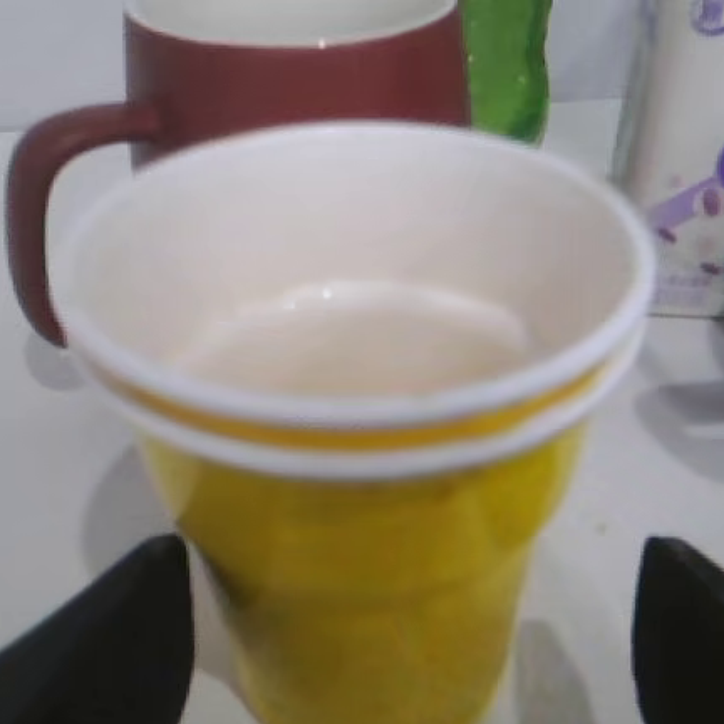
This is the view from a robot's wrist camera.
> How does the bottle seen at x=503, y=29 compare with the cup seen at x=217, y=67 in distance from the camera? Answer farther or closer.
Farther
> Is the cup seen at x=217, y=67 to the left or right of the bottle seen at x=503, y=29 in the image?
Left
